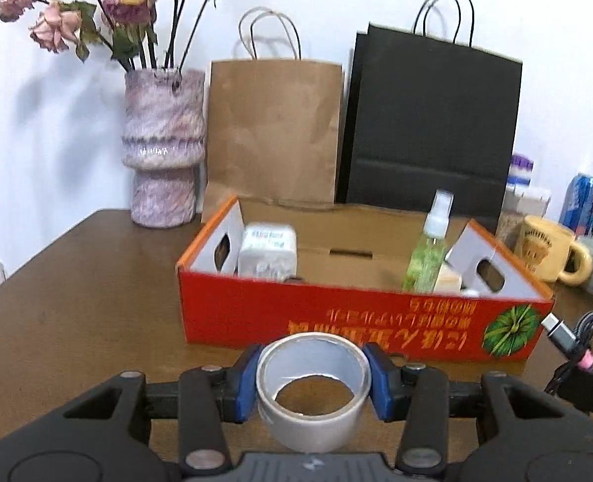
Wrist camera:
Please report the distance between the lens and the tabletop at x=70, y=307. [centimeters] That's 32.5 cm.
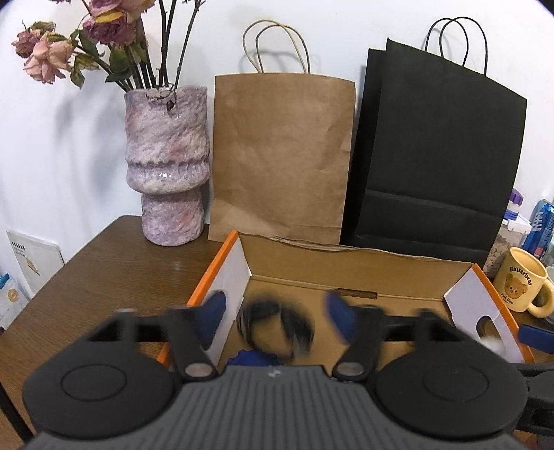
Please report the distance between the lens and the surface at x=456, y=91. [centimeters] That's 23.3 cm.
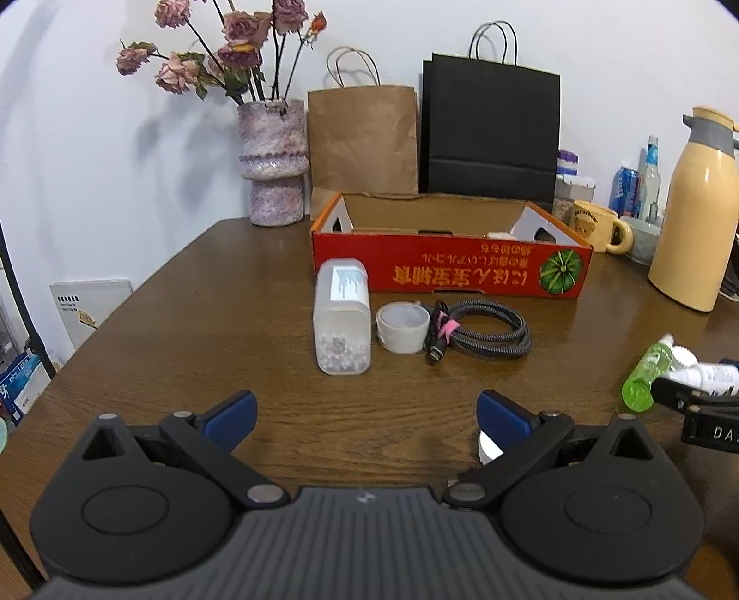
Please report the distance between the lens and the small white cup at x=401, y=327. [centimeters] That's 29.4 cm.
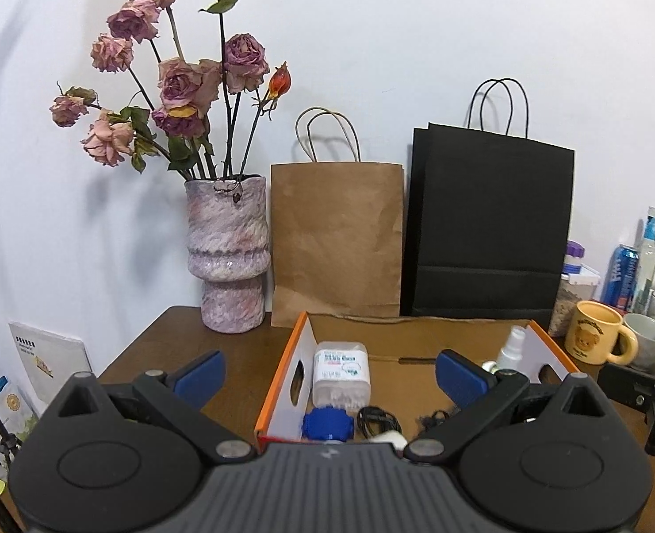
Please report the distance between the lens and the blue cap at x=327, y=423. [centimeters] That's 30.0 cm.
